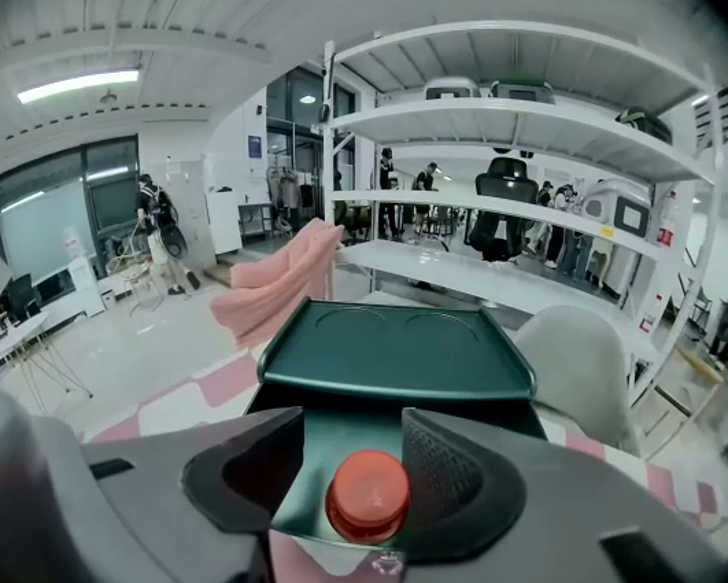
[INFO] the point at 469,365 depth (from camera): 178 mm
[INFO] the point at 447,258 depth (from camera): 1333 mm
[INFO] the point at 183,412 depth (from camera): 169 mm
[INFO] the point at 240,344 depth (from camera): 1004 mm
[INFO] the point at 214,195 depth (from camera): 2787 mm
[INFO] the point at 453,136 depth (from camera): 1152 mm
